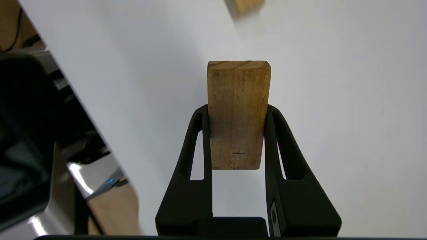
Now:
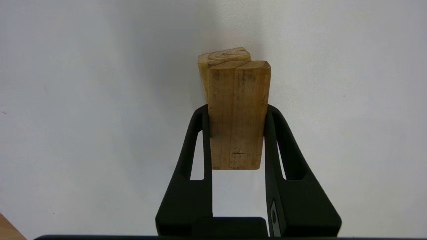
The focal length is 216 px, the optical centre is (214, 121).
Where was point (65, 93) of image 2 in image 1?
[135, 29]
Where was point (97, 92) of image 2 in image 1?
[156, 24]
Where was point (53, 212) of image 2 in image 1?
[130, 136]
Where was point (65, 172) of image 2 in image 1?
[137, 95]
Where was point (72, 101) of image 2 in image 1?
[140, 34]
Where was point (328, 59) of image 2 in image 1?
out of view
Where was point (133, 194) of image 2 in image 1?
[188, 107]
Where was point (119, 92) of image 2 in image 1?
[170, 21]
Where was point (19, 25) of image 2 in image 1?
out of view
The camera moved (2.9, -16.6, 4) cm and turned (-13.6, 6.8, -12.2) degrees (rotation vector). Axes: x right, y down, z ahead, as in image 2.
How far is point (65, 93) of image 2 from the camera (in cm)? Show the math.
Match in image 1: (135, 29)
Lens distortion: small
Corrected for the turn = (135, 29) rotated by (13.6, -6.8, 12.2) degrees = (121, -69)
Disparity in y = -69 - 93 = -162 px
Pixels from centre = -69 - 121 = -190 px
Depth = (focal length · move down - pixels from centre · move ahead) / disparity = (216 · (-16.6) - (-190) · 4) / (-162) = (-3585.6 - (-760)) / (-162) = -2825.6 / (-162) = 17.4 cm
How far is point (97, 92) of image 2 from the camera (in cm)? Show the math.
Match in image 1: (156, 24)
Lens distortion: small
Corrected for the turn = (156, 24) rotated by (13.6, -6.8, 12.2) degrees = (148, -68)
Disparity in y = -68 - 92 = -160 px
Pixels from centre = -68 - 121 = -189 px
Depth = (focal length · move down - pixels from centre · move ahead) / disparity = (216 · (-16.6) - (-189) · 4) / (-160) = (-3585.6 - (-756)) / (-160) = -2829.6 / (-160) = 17.7 cm
